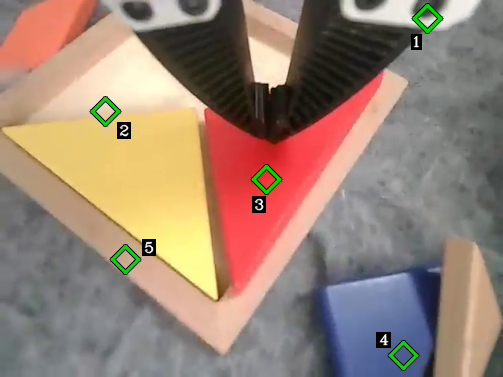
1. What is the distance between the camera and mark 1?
7.2 centimetres
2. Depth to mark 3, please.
11.5 centimetres
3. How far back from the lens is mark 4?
9.5 centimetres
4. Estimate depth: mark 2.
13.6 centimetres
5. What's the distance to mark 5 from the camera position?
11.0 centimetres
